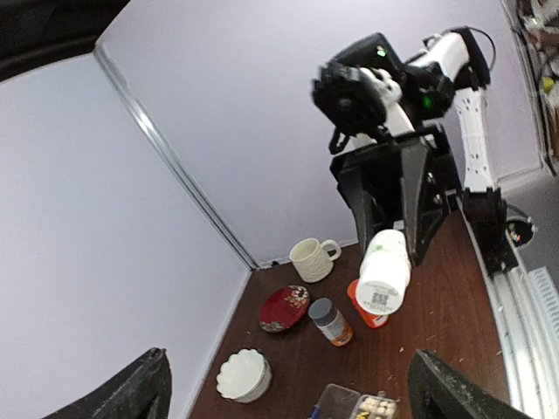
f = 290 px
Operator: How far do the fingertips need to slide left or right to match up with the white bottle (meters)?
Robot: right by 0.048 m
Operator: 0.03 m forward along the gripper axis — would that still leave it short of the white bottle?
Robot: yes
